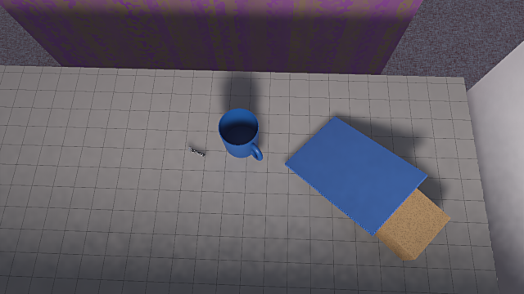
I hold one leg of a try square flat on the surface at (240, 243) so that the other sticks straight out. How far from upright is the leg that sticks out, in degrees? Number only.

0

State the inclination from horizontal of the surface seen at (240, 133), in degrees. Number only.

0

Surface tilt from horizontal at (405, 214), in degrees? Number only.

0

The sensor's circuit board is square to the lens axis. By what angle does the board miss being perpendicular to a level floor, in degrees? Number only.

71

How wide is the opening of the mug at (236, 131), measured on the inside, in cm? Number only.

7.1

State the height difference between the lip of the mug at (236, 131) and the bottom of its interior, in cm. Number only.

7.6

